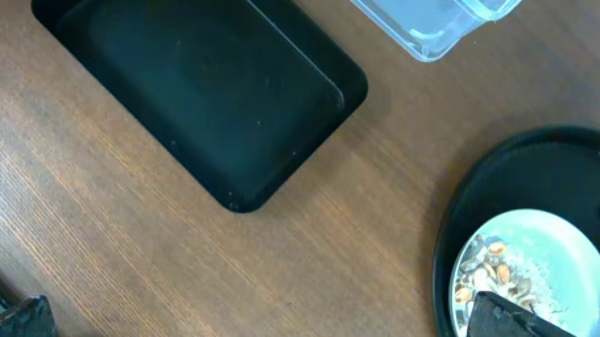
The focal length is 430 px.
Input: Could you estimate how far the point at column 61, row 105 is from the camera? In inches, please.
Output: 14.5 in
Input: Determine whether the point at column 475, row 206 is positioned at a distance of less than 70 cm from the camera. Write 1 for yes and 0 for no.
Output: 1
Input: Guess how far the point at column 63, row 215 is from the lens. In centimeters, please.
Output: 35.3 cm
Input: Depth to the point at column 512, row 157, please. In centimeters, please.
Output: 48.1 cm
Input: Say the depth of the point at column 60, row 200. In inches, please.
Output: 14.0 in
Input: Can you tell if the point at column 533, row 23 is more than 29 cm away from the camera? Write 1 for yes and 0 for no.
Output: 1
